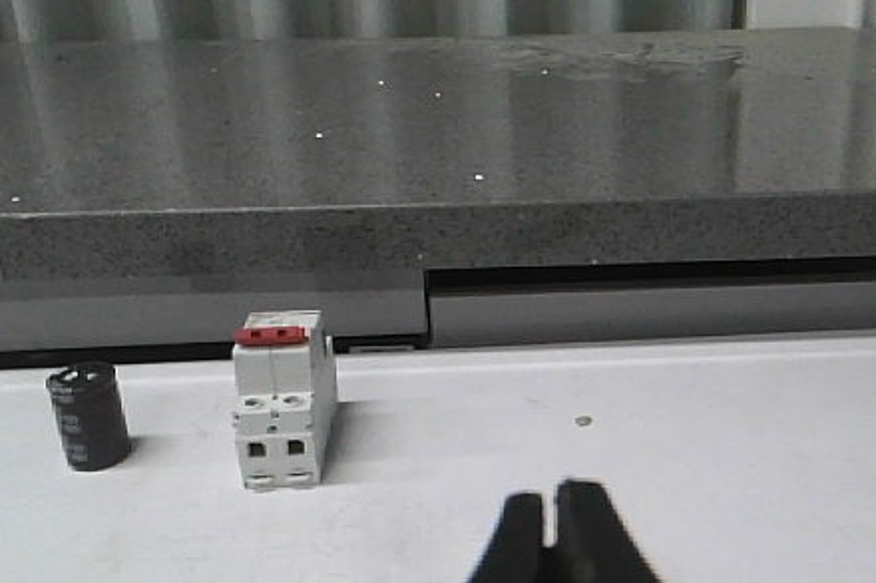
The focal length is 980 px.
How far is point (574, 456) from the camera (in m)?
0.488
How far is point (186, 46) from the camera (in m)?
1.004
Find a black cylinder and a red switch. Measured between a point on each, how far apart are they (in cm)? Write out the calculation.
Black cylinder: at (88, 414), depth: about 47.0 cm
Red switch: at (285, 400), depth: about 45.6 cm
Gap across the image: about 9.7 cm
Depth gap = 47.0 - 45.6 = 1.4 cm
Straight-line distance = sqrt(gap across the image^2 + depth gap^2) = sqrt(9.7^2 + 1.4^2) = 9.8 cm
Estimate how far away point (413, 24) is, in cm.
104.5
